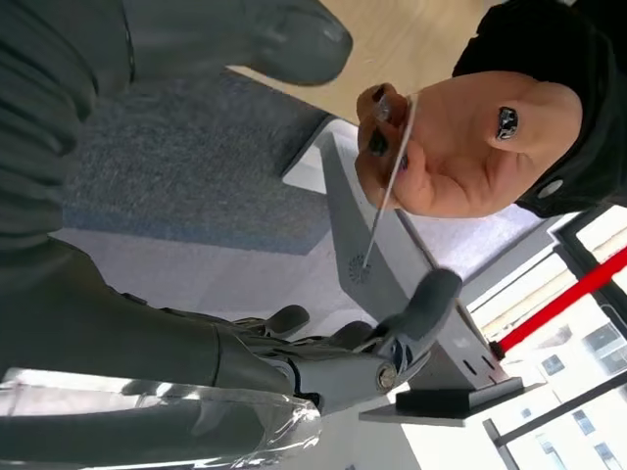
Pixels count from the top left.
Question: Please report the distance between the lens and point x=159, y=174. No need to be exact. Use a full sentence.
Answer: From the lens, point x=159, y=174 is about 5 feet away.

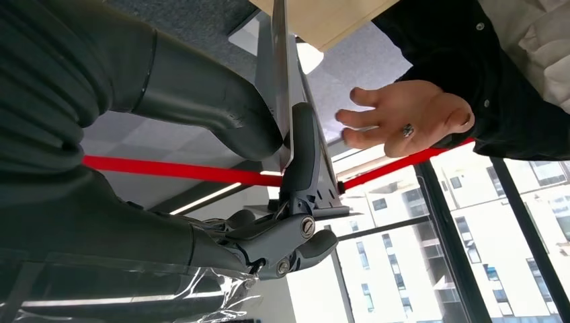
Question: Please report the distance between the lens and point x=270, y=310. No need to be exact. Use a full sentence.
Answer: From the lens, point x=270, y=310 is about 10 feet away.

